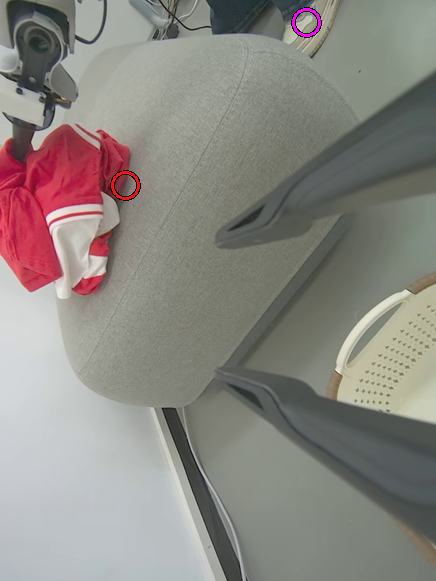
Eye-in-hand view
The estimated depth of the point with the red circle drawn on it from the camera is 15.2 inches.
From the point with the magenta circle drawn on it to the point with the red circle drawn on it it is 22.8 inches.
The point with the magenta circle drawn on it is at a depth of 25.3 inches.
